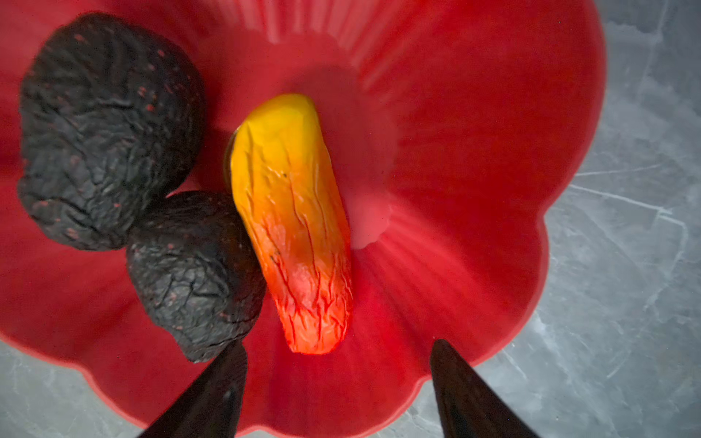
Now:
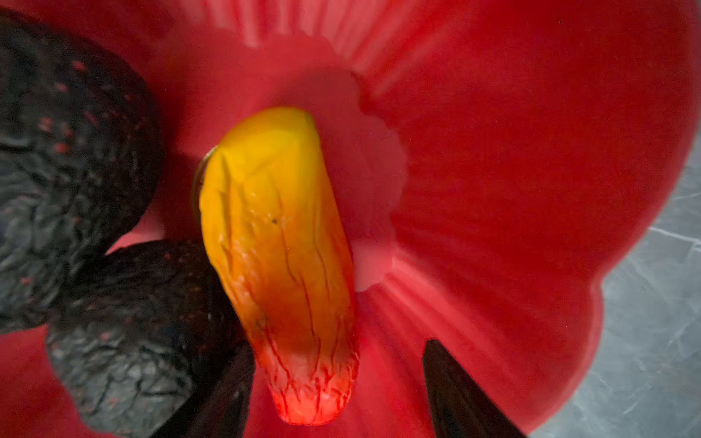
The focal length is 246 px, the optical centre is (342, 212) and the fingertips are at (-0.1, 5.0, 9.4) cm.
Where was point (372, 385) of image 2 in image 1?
[370, 327]
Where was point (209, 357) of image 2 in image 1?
[240, 274]
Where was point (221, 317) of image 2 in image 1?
[248, 249]
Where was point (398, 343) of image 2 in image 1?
[393, 290]
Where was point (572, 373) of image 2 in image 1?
[528, 298]
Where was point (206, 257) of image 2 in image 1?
[234, 205]
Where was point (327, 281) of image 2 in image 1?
[325, 224]
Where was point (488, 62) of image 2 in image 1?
[455, 49]
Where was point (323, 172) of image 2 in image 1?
[321, 141]
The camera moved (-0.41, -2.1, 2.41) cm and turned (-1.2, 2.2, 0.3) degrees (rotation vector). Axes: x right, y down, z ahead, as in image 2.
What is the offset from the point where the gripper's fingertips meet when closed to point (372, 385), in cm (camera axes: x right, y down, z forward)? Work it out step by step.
In image 1: (370, 327)
Lens distortion: small
Without the rotation = (370, 327) rotated by (1.2, -2.2, -0.3) degrees = (361, 320)
Shift in y = 320 - 385 = -65 px
Pixels from centre = 320 - 212 = 108 px
Depth = (focal length * move down - pixels from centre * move ahead) / shift = (246 * (-2.1) - 108 * 2.41) / (-65) = (-516.6 - 260.28) / (-65) = -776.88 / (-65) = 12.0 cm
Right of the camera ~ 1.5 cm
Down from the camera ~ 8.0 cm
From the fingertips = (right, down, depth) - fingertips = (1.5, 8.0, 12.0) - (-0.1, 5.0, 9.4) = (1.6, 3.0, 2.6) cm
Would the fingertips close on that exact spot? no
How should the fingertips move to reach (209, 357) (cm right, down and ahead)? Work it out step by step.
In image 1: (240, 274)
Lens distortion: small
Without the rotation = (240, 274) rotated by (1.2, -2.2, -0.3) degrees = (230, 270)
Shift in y = 270 - 357 = -87 px
Pixels from centre = 270 - 212 = 58 px
Depth = (focal length * move down - pixels from centre * move ahead) / shift = (246 * (-2.1) - 58 * 2.41) / (-87) = (-516.6 - 139.78) / (-87) = -656.38 / (-87) = 7.5 cm
Right of the camera ~ -4.1 cm
Down from the camera ~ 4.2 cm
From the fingertips = (right, down, depth) - fingertips = (-4.1, 4.2, 7.5) - (-0.1, 5.0, 9.4) = (-4.0, -0.8, -1.9) cm
Would the fingertips close on that exact spot? maybe
